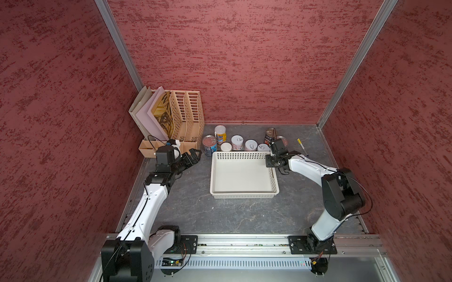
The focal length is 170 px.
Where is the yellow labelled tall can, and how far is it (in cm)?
(219, 130), 101.1 cm
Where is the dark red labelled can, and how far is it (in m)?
(270, 133), 1.048 m
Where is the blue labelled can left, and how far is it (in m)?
(209, 142), 0.990 m
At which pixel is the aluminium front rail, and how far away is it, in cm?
(219, 244), 76.9 cm
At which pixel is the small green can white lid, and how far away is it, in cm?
(262, 147), 103.0 cm
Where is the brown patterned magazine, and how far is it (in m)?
(161, 111), 0.990 m
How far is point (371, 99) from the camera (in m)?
0.82
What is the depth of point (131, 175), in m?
0.96
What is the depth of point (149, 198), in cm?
50.3
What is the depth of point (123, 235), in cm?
41.3
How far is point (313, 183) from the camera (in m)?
0.95
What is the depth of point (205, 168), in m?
1.00
